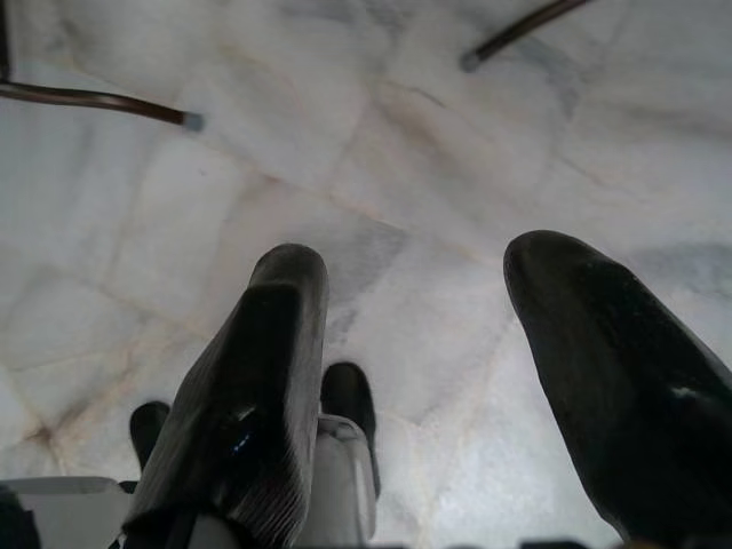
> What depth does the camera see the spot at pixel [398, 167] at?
690 mm
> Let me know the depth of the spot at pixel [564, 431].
77 mm
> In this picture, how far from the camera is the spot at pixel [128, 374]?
658 mm
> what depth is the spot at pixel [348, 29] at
729 mm
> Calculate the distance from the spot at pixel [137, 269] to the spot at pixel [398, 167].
414 mm
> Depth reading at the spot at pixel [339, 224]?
681 mm
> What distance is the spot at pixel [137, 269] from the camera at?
679 mm
